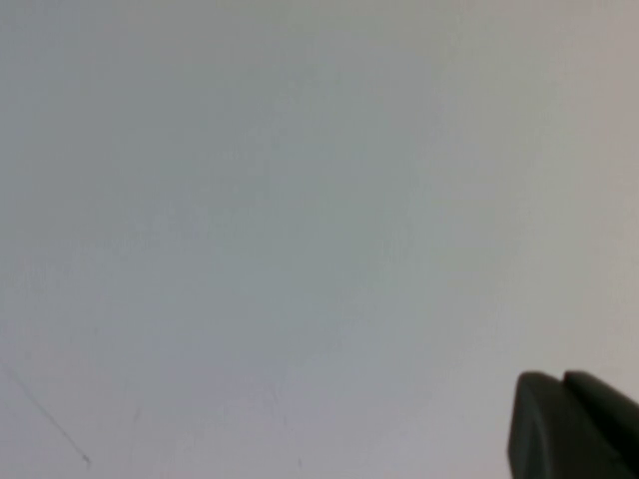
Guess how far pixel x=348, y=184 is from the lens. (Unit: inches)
13.6in
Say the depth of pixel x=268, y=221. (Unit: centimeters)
34.4cm
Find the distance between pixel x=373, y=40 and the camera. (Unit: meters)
0.341m
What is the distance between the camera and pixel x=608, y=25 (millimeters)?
350mm
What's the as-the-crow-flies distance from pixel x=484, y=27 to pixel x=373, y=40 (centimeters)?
6.4cm
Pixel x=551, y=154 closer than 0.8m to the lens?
yes
